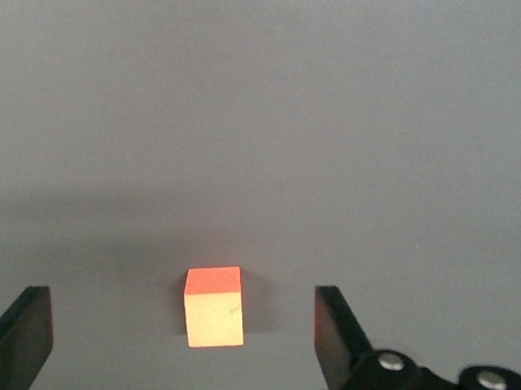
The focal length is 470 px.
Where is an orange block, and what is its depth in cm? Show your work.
Pixel: (213, 288)
Endpoints: (211, 267), (215, 346)
Span in pixels = √((215 - 211)² + (346 - 267)²) = 79 px
True span ≈ 8.4 cm
Depth = focal length × true span / span in pixels = 470 × 8.4 / 79 = 50.0 cm
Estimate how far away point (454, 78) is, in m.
0.49
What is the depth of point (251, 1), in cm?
49.3
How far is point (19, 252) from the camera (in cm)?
56.2
